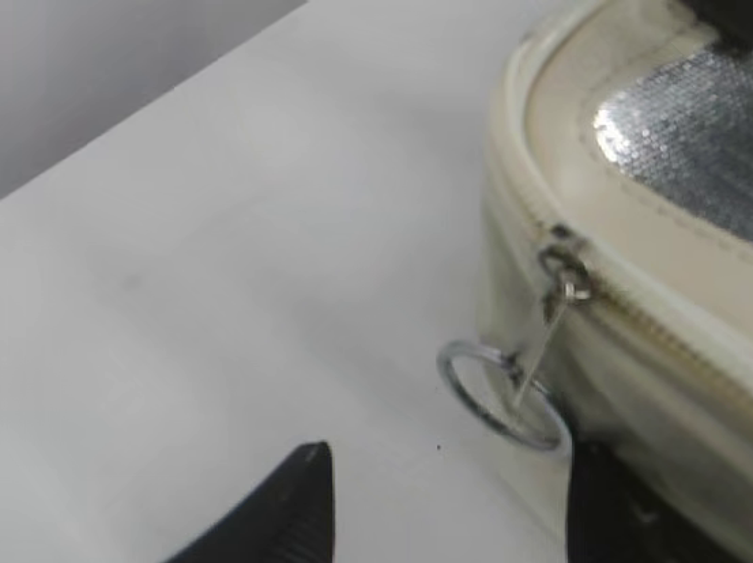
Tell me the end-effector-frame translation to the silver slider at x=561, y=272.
1.5 cm to the right, then 4.7 cm up, then 1.0 cm back
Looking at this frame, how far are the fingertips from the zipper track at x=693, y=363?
5.4 cm
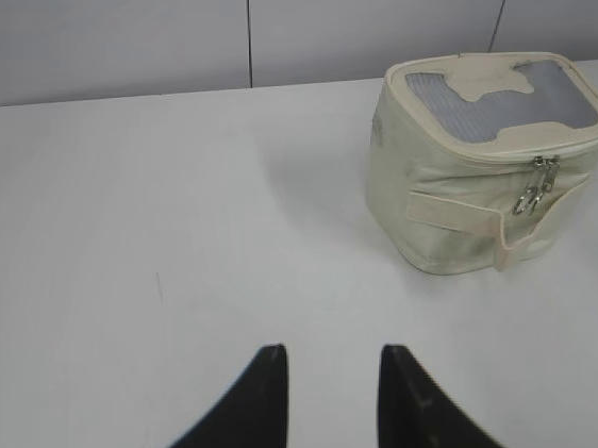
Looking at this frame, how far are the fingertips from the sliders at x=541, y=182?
34.3 cm
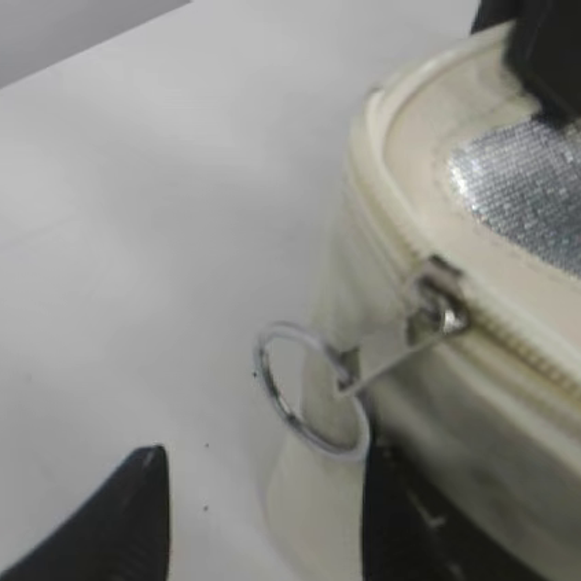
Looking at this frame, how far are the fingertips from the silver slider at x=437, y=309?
4.8 cm
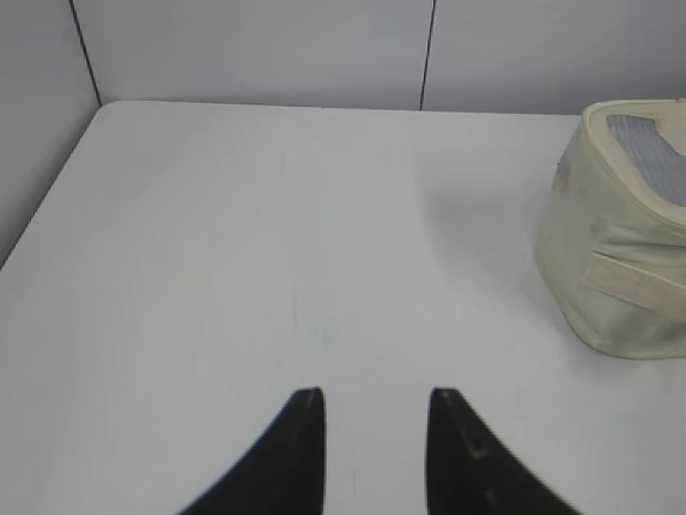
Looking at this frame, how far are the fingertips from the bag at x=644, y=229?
30.3 cm
